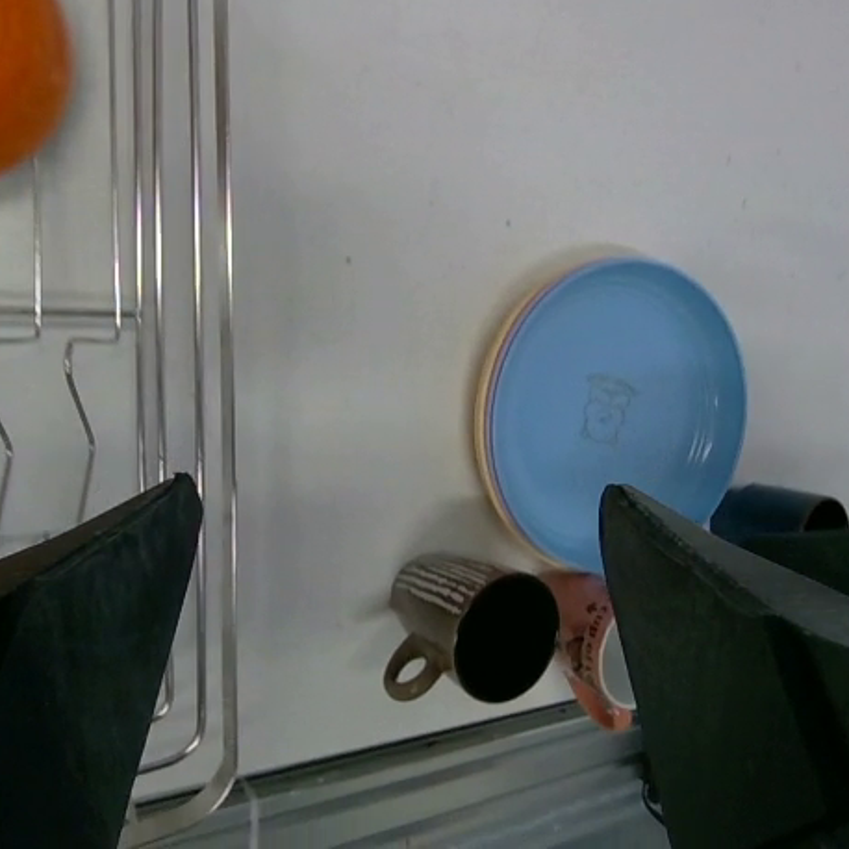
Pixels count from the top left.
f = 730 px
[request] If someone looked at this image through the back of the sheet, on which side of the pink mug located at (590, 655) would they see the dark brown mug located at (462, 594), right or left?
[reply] Right.
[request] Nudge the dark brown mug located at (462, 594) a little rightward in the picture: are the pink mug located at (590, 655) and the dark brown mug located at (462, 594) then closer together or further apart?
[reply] Closer together.
